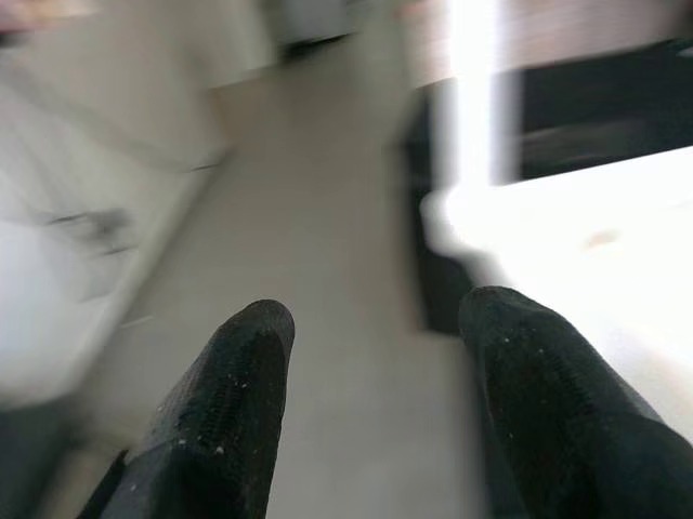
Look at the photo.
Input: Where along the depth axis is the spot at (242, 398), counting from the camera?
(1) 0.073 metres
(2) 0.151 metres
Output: (1)
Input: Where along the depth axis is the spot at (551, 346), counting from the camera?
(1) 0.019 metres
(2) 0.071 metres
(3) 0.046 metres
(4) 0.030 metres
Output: (2)
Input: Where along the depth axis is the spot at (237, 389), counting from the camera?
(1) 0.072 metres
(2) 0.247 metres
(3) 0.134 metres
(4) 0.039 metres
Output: (1)
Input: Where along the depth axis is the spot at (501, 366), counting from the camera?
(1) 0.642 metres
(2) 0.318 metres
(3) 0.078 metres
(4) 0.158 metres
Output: (3)
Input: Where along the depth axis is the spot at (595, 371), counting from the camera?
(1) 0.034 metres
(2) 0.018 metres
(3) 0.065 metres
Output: (3)
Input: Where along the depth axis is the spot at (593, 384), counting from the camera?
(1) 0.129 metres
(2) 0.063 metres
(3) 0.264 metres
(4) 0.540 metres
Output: (2)
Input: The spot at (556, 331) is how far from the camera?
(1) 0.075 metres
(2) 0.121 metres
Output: (1)
